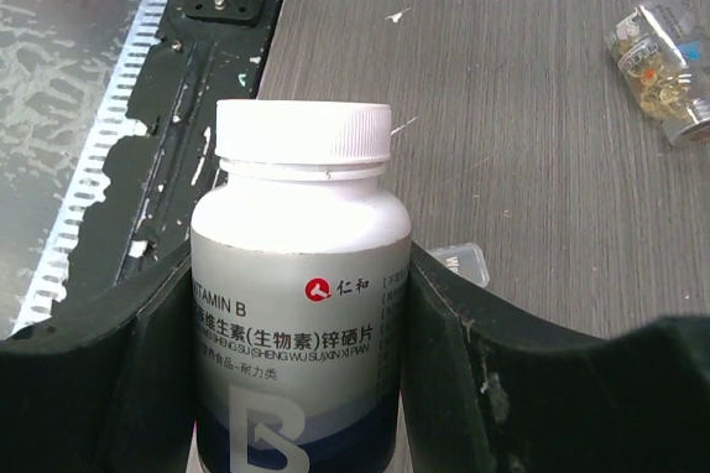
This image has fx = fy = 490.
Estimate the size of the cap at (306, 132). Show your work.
True size ≈ 3.6 cm
Edge pixels: (217, 130), (390, 135)
Apparent size = √((390 − 217)² + (135 − 130)²) = 173 px
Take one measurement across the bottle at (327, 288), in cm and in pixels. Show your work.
True size ≈ 4.4 cm
Edge pixels: (194, 288), (403, 288)
Apparent size = 403 − 194 = 209 px
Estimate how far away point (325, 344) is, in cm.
9.3
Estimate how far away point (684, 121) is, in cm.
30.0
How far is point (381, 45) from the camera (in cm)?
39.2
